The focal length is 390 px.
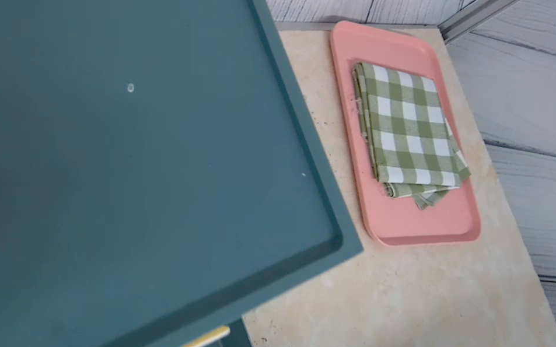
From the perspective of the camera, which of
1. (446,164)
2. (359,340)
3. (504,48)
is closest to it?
(359,340)

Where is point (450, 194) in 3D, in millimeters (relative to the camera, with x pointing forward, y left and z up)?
(636, -234, -24)

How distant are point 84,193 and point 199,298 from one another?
0.06m

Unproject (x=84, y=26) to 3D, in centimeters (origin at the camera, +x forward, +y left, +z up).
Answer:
(16.2, 8.9, 6.3)

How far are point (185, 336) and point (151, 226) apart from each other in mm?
43

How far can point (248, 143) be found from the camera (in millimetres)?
199

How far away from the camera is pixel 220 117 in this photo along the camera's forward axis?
7.64 inches

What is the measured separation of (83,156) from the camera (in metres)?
0.15

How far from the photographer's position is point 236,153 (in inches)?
7.65

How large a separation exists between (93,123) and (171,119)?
3.7 centimetres

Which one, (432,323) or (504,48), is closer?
(432,323)

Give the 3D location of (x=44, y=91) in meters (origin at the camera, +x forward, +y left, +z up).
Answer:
(0.145, 0.098, 0.032)

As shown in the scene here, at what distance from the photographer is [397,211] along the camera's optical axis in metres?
0.57

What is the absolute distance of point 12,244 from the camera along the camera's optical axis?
0.13 m

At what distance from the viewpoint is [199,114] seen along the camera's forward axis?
0.614ft

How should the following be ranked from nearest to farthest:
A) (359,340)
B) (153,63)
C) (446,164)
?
(153,63), (359,340), (446,164)

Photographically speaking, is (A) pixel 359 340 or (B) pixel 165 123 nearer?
(B) pixel 165 123

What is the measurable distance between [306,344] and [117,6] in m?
0.38

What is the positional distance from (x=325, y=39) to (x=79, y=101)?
48.0cm

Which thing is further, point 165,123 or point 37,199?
point 165,123

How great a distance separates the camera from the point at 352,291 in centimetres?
50.0

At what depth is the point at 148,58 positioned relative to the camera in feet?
0.58

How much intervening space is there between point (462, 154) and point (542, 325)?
10.15 inches
